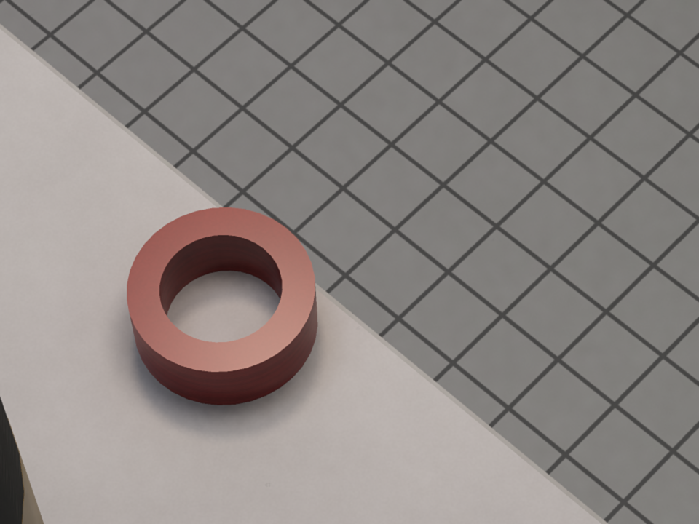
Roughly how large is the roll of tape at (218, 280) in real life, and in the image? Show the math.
Actual span ≈ 5.2 cm
Edges: (204, 209), (243, 402)
Apparent span = √((243 - 204)² + (402 - 209)²) = 197 px
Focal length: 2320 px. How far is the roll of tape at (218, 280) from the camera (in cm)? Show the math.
Depth = focal length · actual span / apparent span = 2320 · 5.2 / 197 = 61.2 cm
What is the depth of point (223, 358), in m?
0.592
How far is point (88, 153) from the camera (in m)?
0.647
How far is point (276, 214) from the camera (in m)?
1.593
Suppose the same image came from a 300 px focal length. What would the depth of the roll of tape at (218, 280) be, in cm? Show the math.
Depth = focal length · actual span / apparent span = 300 · 5.2 / 197 = 7.9 cm
